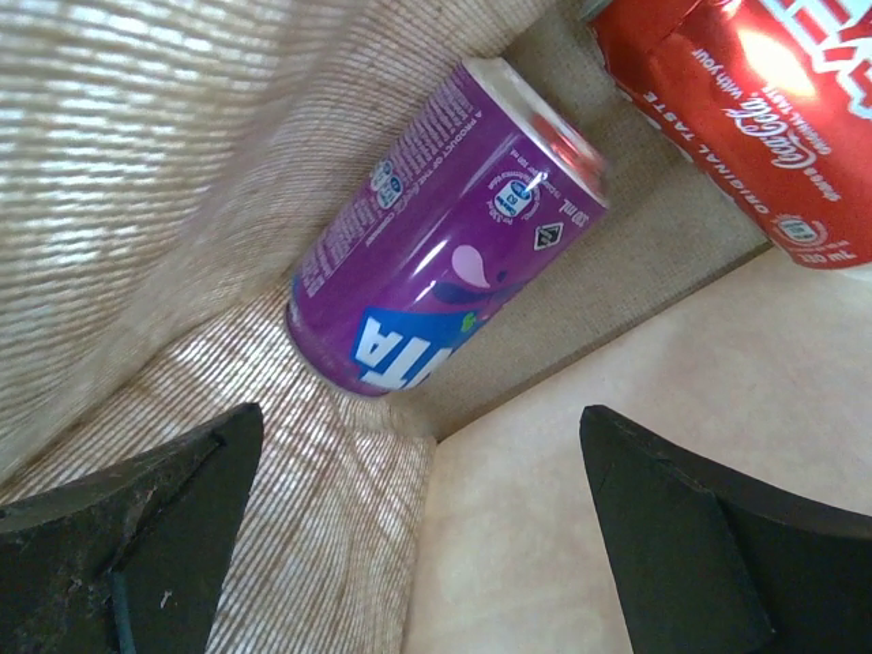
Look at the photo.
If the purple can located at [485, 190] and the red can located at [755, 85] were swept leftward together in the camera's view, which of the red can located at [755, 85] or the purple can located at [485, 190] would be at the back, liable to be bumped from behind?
The red can.

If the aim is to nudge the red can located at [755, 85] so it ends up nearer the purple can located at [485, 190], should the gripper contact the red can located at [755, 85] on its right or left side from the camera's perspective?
Right.

